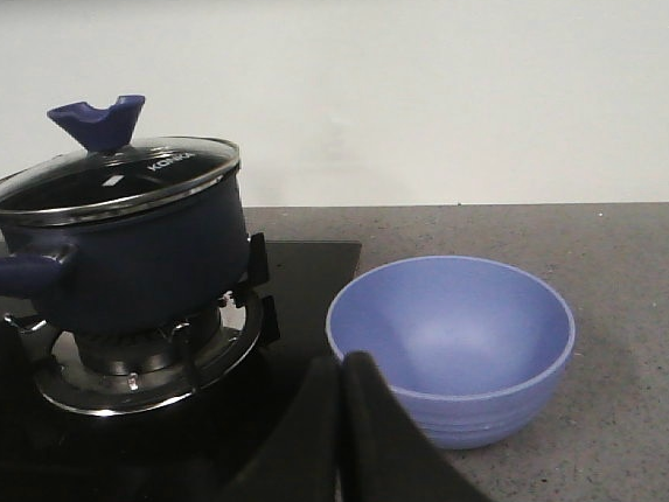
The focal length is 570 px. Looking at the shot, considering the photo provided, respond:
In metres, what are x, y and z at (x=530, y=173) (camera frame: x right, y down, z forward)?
(0.222, -0.088, 0.643)

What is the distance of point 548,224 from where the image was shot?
23.80 inches

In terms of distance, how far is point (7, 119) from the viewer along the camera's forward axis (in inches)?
28.24

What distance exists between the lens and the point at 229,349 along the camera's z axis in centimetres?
44.7

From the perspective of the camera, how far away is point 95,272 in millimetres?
357

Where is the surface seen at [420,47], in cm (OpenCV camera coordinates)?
(9.1, -21.3, 59.5)

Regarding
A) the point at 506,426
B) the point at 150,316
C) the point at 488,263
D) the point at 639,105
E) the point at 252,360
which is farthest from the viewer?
the point at 639,105

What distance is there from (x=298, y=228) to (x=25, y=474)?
363 mm

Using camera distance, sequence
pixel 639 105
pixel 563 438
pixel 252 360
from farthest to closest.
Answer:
pixel 639 105 > pixel 252 360 > pixel 563 438

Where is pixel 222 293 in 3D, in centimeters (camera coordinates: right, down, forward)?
(-8.0, 3.1, 41.2)

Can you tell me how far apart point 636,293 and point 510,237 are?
137 millimetres

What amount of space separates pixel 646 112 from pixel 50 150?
0.694 metres

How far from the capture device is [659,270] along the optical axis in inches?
20.14

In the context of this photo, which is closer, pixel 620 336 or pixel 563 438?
pixel 563 438

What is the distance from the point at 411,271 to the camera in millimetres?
423

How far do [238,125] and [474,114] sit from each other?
10.61 inches

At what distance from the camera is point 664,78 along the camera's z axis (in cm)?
57.3

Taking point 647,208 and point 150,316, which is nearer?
point 150,316

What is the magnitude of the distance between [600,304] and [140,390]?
0.369 meters

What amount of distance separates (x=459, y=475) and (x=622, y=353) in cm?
39.9

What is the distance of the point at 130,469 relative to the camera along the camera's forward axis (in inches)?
14.27

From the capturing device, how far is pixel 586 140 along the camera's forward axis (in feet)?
2.019
